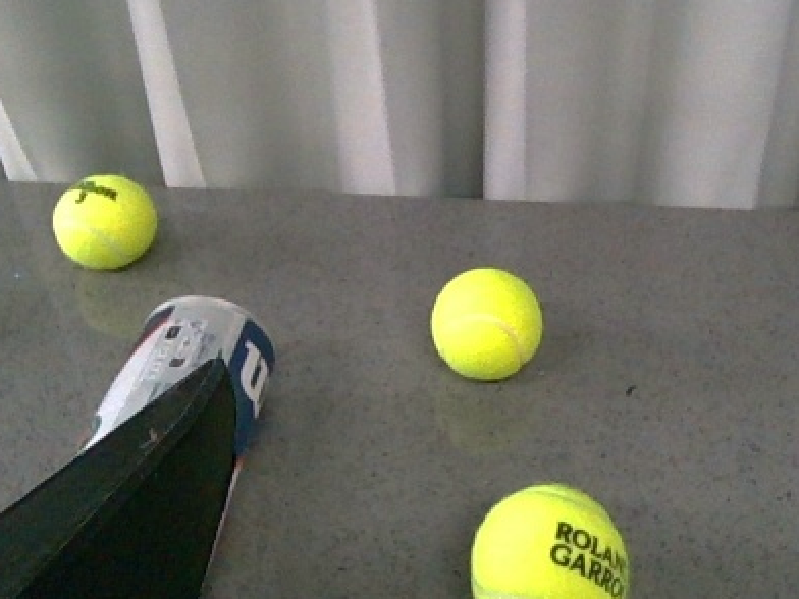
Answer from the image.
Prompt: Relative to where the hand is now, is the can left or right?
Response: left

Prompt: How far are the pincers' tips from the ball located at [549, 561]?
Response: roughly 10.1 in

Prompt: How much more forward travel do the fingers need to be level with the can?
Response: roughly 10.2 in

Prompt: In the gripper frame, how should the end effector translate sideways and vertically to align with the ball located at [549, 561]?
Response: right 0.5 in, down 8.6 in

